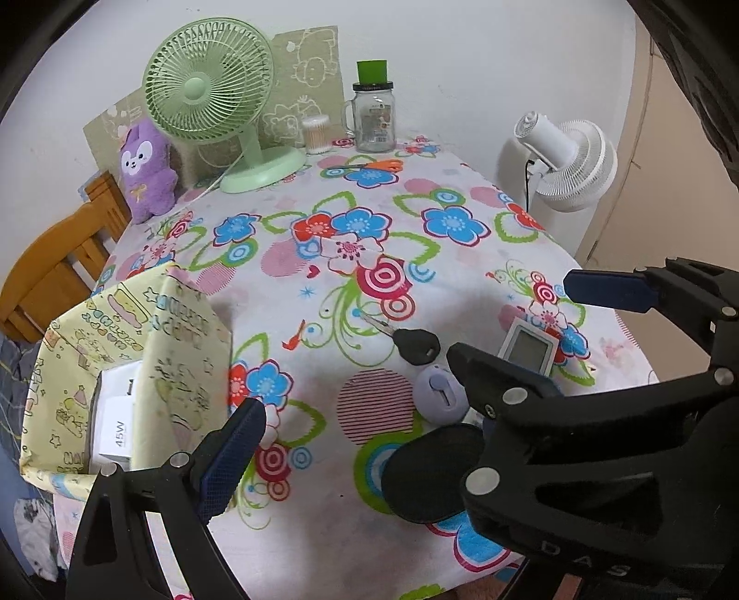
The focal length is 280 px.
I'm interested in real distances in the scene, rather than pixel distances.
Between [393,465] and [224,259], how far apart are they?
29.4 cm

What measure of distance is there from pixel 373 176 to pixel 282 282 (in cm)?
24.4

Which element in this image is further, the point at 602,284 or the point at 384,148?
the point at 384,148

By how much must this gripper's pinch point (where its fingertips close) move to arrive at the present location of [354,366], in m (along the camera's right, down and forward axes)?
(-0.013, -0.001, 0.084)

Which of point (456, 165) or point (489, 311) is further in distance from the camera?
point (456, 165)

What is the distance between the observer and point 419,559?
129 millimetres

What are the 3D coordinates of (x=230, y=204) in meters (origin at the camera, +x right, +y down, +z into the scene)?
(-0.233, -0.194, 0.395)

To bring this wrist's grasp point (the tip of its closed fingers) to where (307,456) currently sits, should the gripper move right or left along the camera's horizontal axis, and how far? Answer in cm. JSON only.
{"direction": "left", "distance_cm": 4.4}

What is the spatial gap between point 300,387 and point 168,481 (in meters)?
0.150

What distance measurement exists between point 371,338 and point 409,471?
0.112 meters

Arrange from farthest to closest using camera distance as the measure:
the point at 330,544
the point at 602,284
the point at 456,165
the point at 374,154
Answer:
1. the point at 374,154
2. the point at 456,165
3. the point at 330,544
4. the point at 602,284

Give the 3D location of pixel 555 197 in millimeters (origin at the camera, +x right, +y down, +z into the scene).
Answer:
(456, -310, 549)

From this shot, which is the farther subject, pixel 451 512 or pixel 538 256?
pixel 538 256

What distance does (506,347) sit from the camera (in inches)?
7.63

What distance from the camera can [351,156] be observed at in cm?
46.1

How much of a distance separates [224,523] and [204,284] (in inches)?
9.76

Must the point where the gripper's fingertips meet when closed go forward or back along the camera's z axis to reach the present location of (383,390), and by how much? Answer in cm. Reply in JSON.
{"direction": "forward", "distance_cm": 7.1}

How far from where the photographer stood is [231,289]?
10.76 inches

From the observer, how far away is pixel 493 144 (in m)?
0.633

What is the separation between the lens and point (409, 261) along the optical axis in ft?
0.910

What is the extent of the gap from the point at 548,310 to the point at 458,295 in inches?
3.60

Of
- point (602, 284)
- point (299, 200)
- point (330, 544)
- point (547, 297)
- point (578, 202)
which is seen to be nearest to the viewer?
point (602, 284)

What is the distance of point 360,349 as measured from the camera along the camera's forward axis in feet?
0.731

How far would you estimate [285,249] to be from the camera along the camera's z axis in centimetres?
30.3

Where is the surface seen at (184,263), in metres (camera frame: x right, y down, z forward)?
(-0.250, -0.078, 0.311)

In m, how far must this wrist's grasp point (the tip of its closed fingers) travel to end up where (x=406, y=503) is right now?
0.070

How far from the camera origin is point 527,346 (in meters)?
0.193
